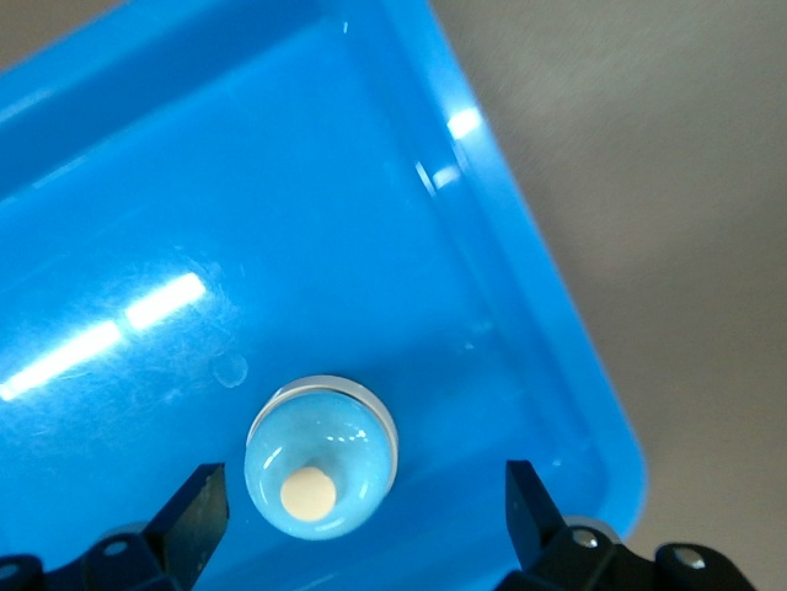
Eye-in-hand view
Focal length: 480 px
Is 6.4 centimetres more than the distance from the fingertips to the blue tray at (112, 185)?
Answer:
No.
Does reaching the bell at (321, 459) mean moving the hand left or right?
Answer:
Left.
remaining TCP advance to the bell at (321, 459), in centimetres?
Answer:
1.5 centimetres.
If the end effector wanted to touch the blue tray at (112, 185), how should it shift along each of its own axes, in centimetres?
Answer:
Left 10.9 centimetres, then up 10.2 centimetres, then forward 4.9 centimetres.
